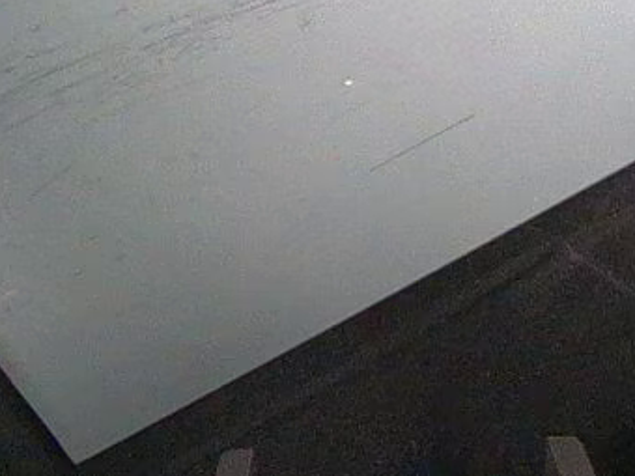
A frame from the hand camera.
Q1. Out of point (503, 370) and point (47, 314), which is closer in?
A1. Point (503, 370).

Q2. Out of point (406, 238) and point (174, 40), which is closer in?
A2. Point (174, 40).

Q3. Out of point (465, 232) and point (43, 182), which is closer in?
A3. Point (43, 182).

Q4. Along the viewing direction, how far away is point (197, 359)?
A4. 768 mm.

